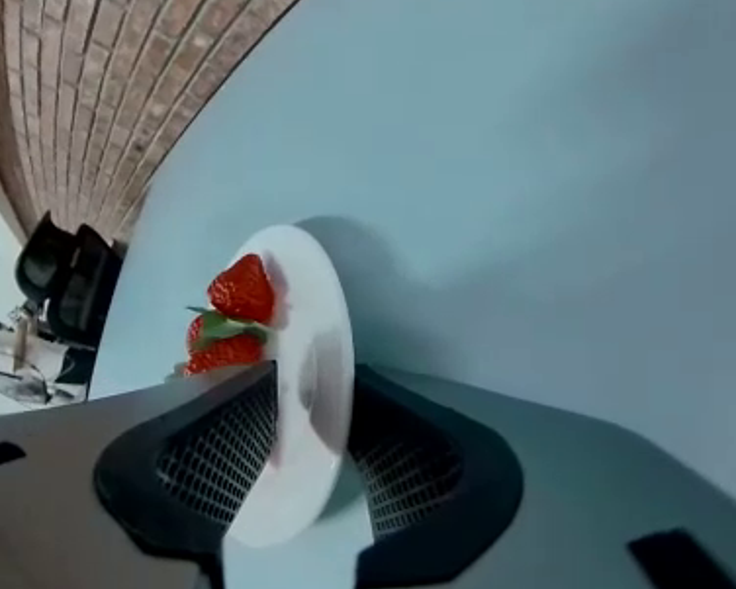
(1) point <482, 226> further from lens than point <320, 32>
[A] No
[B] Yes
Solution: A
(2) In the actual world, point <179, 124> is how far from point <249, 335>?
[A] 27.0 inches
[B] 16.4 inches
Solution: A
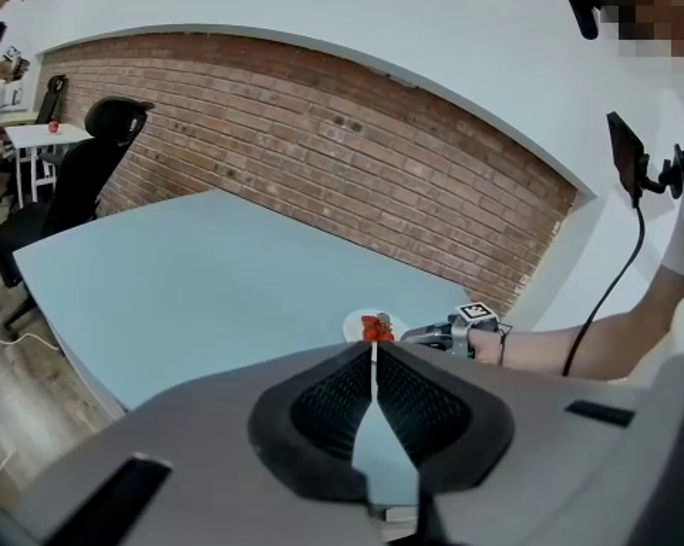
(3) point <351, 259> further from lens than point <360, 303>
[A] Yes
[B] No
Solution: A
(4) In the actual world, point <351, 259> is how far from point <214, 270>?
[A] 12.1 inches
[B] 17.2 inches
Solution: B
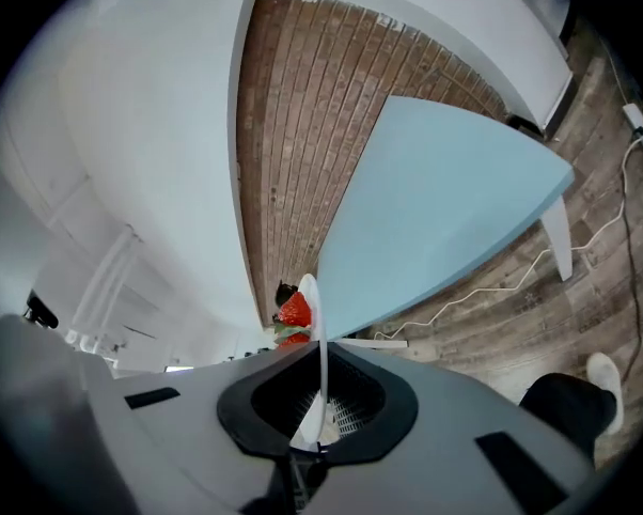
(5) point <253, 277> further from lens than point <428, 244>
[A] Yes
[B] No
Solution: A
(6) In the actual world, point <252, 332> is how far from point <457, 232>?
[A] 82.2 inches
[B] 168.8 inches
Solution: B
